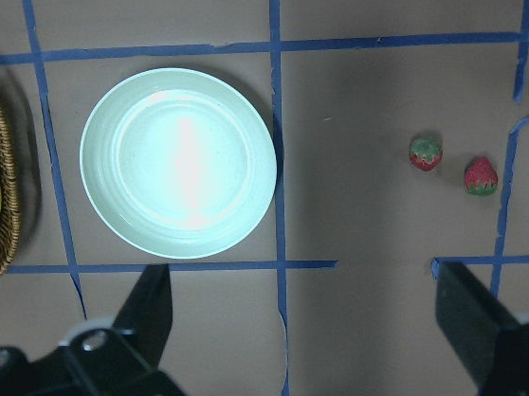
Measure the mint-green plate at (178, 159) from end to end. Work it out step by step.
True size ≈ 19.8 cm
Opposite edges: (80, 163), (275, 163)
Size in the image = 275 − 80 = 195 px
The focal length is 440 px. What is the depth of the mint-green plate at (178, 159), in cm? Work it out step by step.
Distance = focal length × true size / size in the image = 440 × 19.8 / 195 = 44.7 cm
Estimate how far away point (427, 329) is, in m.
0.517
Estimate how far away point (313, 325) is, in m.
0.520
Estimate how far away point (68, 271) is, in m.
0.509
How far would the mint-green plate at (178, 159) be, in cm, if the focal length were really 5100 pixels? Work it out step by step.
Distance = focal length × true size / size in the image = 5100 × 19.8 / 195 = 517.8 cm
